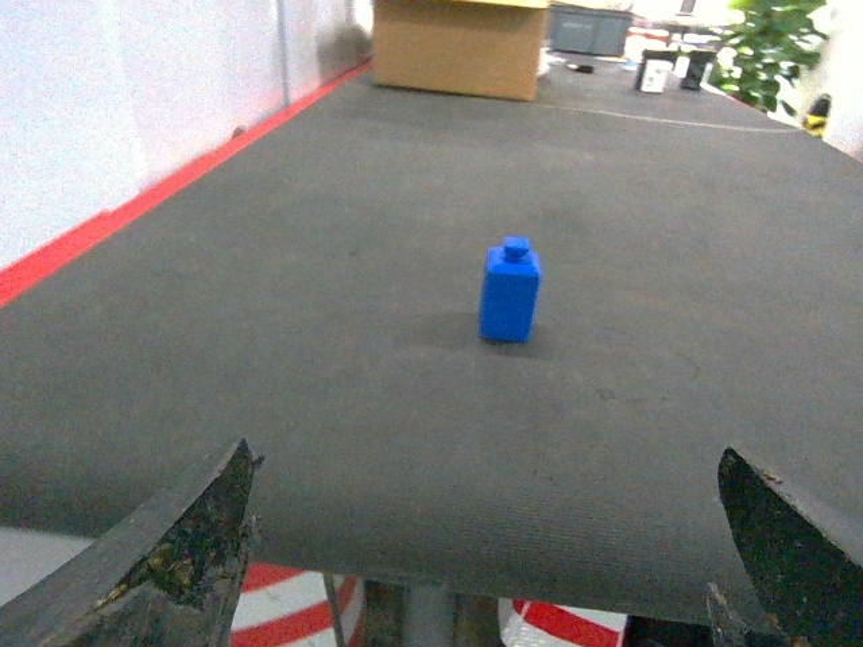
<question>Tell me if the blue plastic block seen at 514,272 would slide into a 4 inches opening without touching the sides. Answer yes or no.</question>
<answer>yes</answer>
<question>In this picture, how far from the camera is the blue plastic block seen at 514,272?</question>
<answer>46.0 centimeters</answer>
